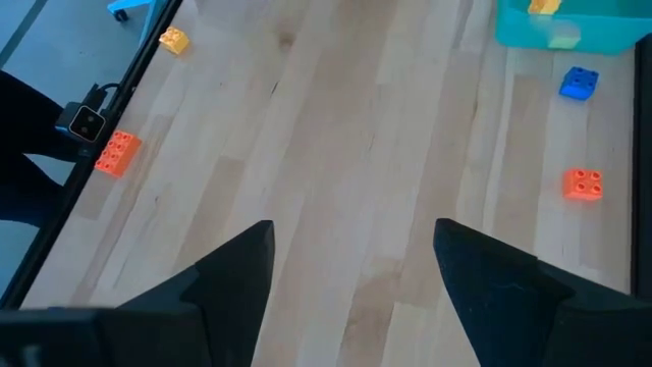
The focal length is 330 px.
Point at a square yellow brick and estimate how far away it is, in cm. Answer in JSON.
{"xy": [175, 41], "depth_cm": 53.8}
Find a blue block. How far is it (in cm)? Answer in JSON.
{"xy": [581, 80], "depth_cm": 42.9}
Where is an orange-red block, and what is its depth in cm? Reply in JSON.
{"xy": [583, 179], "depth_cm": 38.9}
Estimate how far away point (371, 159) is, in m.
0.451
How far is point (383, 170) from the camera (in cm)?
44.3
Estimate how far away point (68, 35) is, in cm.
177.5
